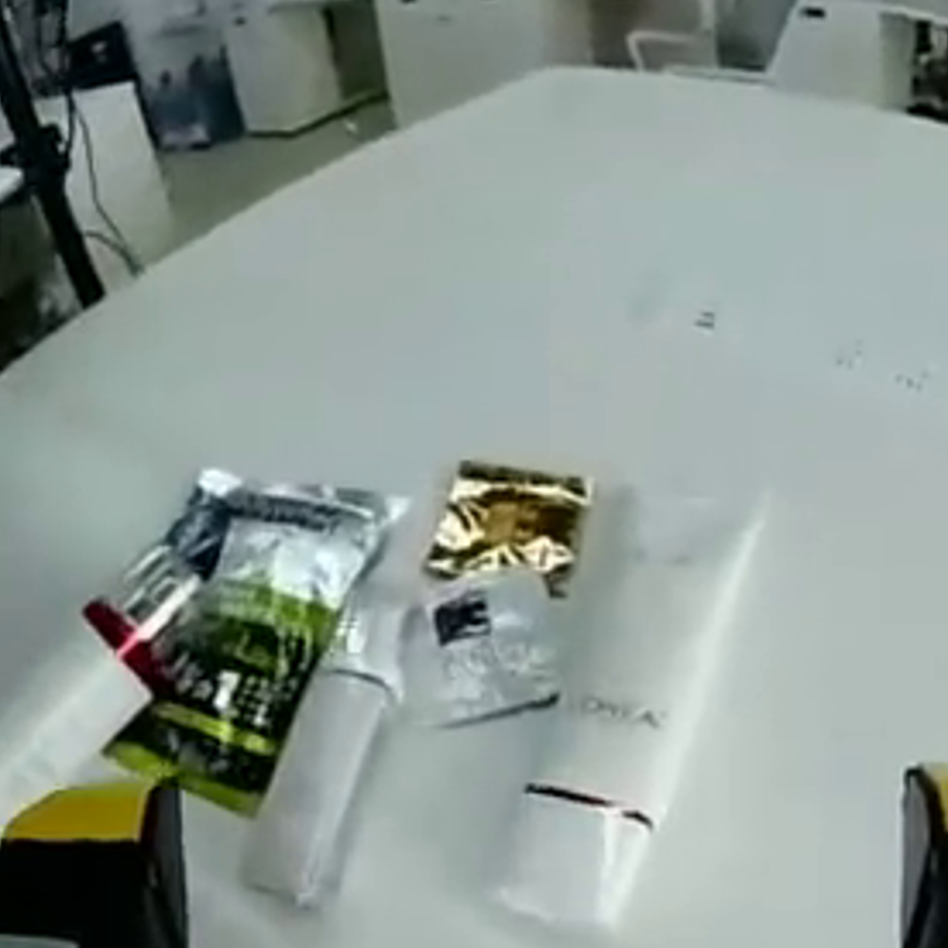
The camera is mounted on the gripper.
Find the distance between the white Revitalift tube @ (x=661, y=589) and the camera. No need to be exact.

27 centimeters.

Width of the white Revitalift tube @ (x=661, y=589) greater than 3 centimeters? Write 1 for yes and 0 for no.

1

